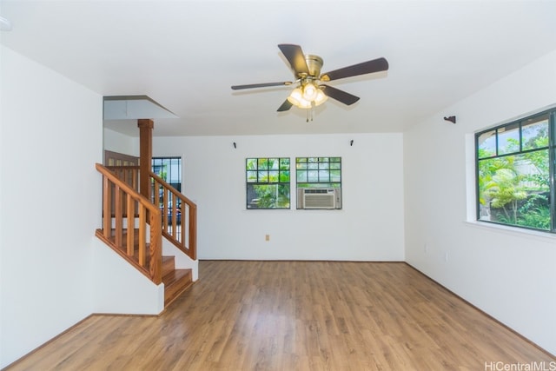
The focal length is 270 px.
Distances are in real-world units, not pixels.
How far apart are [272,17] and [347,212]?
4014 mm

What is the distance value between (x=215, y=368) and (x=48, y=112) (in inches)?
103

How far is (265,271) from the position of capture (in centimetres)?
450

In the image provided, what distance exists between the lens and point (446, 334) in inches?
97.3

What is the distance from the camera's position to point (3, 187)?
2037 millimetres

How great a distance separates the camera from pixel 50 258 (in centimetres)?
244

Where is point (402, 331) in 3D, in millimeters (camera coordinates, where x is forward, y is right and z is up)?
(2531, 1170, -1370)

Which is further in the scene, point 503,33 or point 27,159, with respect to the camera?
point 27,159

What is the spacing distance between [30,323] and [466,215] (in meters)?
4.51

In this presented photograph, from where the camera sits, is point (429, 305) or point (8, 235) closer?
point (8, 235)

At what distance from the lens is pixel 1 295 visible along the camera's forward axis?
2023 millimetres

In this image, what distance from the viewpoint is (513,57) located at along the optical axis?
2223mm

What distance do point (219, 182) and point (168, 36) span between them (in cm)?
358

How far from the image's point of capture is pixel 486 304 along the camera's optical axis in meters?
2.87

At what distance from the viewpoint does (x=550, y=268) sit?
7.19 feet

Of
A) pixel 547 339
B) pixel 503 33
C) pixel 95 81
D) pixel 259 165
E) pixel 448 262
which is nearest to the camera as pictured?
pixel 503 33

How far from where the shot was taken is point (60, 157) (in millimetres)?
2545

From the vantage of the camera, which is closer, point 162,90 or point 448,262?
point 162,90

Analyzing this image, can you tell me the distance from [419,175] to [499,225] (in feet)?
5.72

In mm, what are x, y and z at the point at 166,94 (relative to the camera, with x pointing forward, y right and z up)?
(3025, -1252, 1023)

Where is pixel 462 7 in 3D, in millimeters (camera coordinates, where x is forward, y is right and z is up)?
(1593, 1090, 1052)

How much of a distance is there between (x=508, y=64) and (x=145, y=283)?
4.07 meters

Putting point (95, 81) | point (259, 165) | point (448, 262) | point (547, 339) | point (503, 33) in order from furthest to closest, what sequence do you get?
point (259, 165) → point (448, 262) → point (95, 81) → point (547, 339) → point (503, 33)
